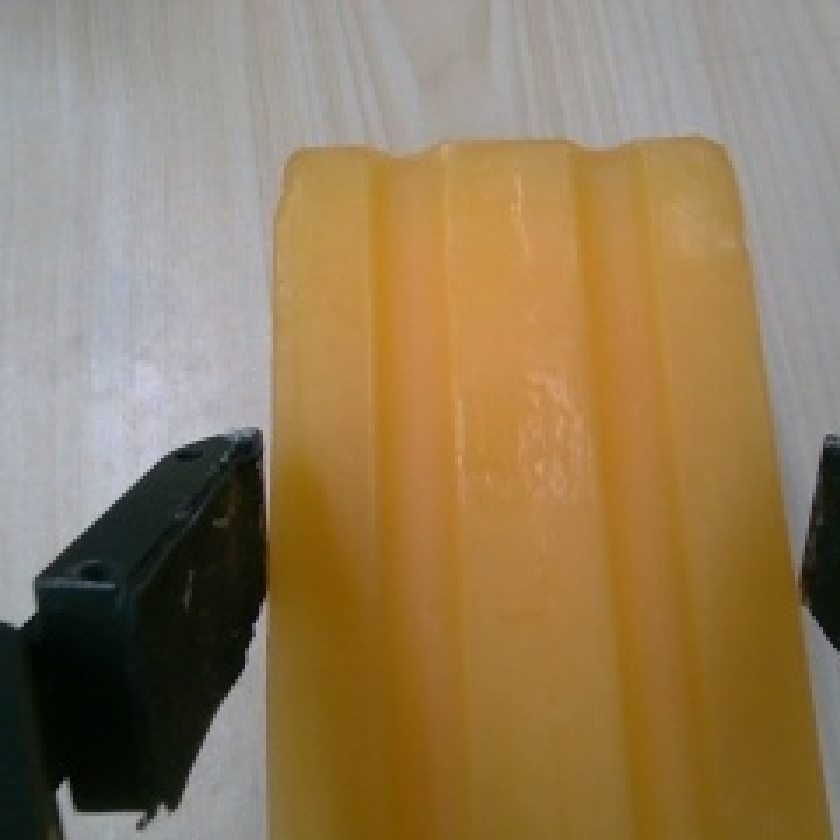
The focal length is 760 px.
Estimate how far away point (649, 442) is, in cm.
10.7
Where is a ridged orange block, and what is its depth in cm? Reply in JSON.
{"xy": [537, 663], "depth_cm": 10.0}
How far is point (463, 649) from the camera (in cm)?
10.0
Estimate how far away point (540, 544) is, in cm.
10.3
